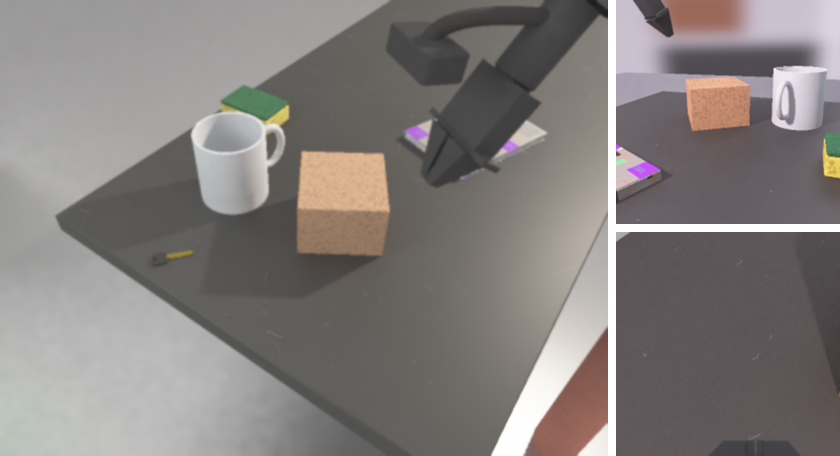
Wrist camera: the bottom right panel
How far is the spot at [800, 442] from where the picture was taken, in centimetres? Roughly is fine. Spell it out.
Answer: Twenty-seven centimetres.
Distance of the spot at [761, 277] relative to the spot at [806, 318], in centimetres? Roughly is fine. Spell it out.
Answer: Five centimetres.
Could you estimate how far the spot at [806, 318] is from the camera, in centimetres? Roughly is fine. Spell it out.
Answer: Twenty-seven centimetres.
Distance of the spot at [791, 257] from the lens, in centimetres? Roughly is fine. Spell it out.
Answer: Twenty-eight centimetres.
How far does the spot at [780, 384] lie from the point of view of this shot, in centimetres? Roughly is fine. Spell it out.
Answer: Twenty-seven centimetres.
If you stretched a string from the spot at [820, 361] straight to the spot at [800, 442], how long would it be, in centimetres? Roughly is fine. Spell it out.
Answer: Six centimetres.
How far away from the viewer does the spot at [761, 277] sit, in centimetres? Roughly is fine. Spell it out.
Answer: Twenty-eight centimetres.
